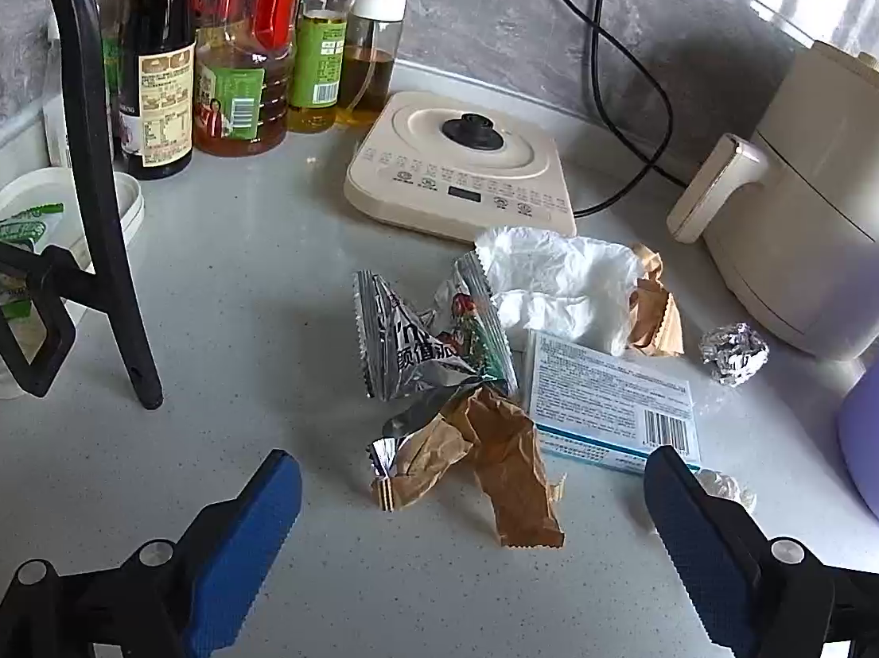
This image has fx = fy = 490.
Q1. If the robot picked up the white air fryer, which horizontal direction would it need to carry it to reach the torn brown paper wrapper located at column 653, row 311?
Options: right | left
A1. left

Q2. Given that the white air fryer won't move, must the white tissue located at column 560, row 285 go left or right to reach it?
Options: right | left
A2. right

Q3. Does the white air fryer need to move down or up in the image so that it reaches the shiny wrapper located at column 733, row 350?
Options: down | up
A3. down

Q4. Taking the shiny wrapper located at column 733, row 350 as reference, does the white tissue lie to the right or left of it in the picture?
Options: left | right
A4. left

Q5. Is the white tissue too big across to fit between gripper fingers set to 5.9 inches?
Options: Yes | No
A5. No

